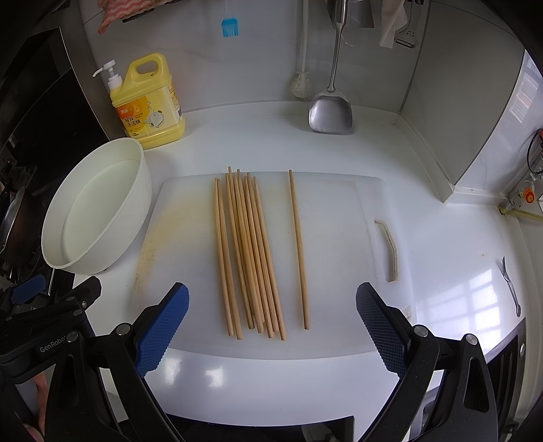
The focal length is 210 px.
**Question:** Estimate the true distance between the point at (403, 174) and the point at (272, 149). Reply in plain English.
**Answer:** The real-world distance between the point at (403, 174) and the point at (272, 149) is approximately 0.269m.

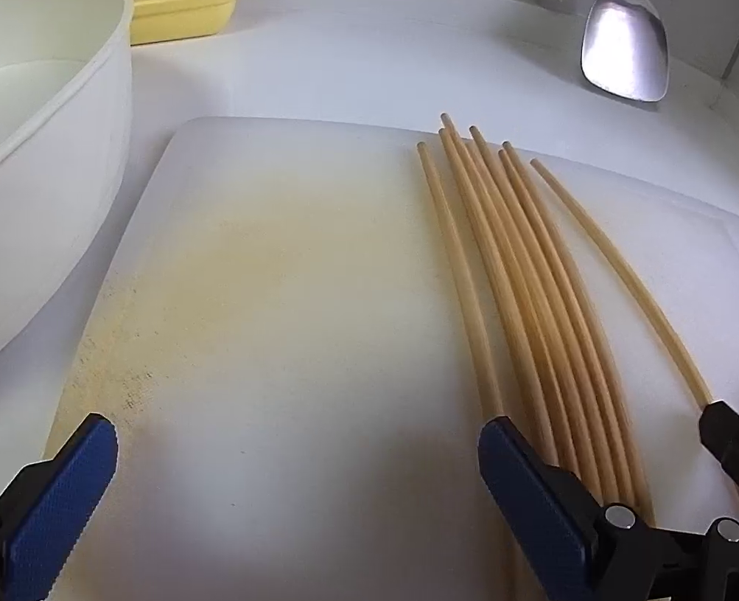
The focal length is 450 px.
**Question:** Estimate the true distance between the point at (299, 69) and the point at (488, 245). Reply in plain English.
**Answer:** The real-world distance between the point at (299, 69) and the point at (488, 245) is approximately 0.180m.

